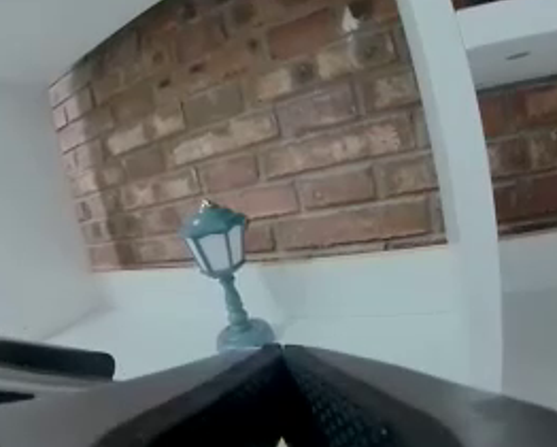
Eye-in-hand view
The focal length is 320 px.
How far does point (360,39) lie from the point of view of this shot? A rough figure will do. 16 inches.
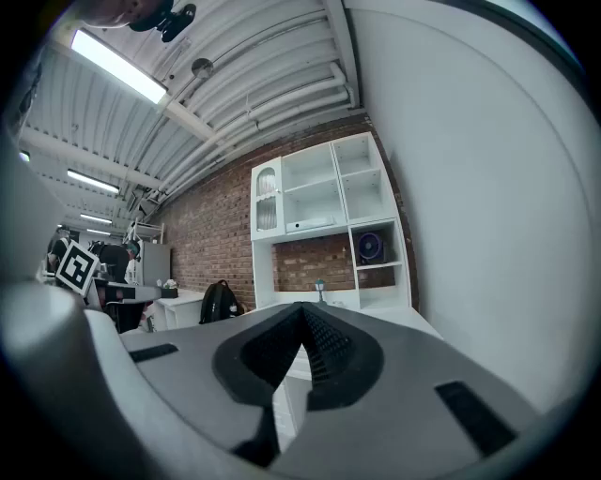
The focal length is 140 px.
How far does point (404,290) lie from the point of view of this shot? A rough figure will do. 28 inches.
